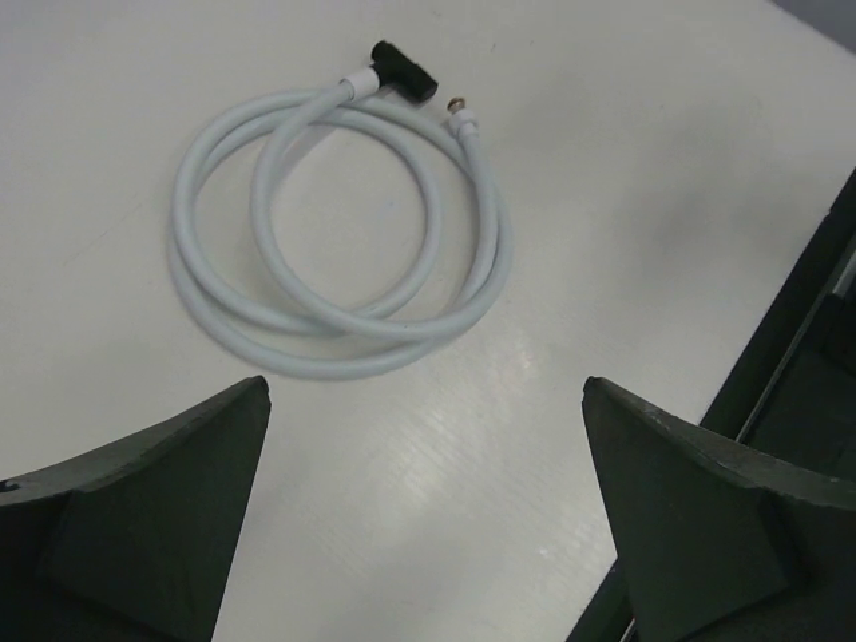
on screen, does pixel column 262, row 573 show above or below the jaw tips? below
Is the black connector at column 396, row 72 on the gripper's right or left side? left
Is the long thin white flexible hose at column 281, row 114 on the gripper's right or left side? left
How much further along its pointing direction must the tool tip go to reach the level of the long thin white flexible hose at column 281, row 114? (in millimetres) 340 mm
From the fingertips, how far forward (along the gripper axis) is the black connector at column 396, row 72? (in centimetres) 37.9 cm
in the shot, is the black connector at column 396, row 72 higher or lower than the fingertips higher
